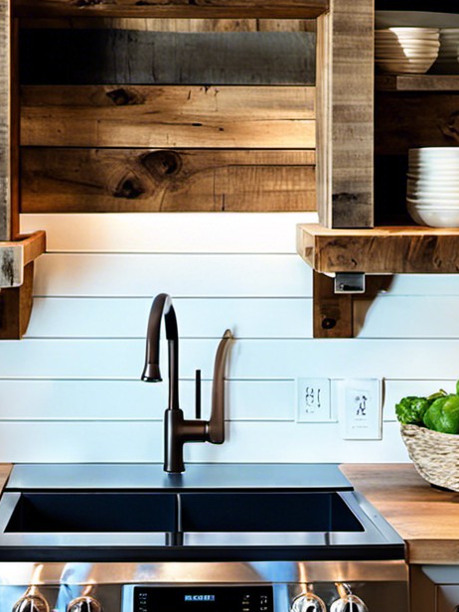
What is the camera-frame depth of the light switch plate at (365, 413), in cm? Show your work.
Edge pixels: (364, 378), (362, 441)
Physical span across the line of sight ≈ 14.2 cm
Span in pixels = √((364 - 362)² + (441 - 378)²) = 63 px
Focal length ≈ 1090 px
Distance = focal length × physical span / span in pixels = 1090 × 14.2 / 63 = 245.7 cm
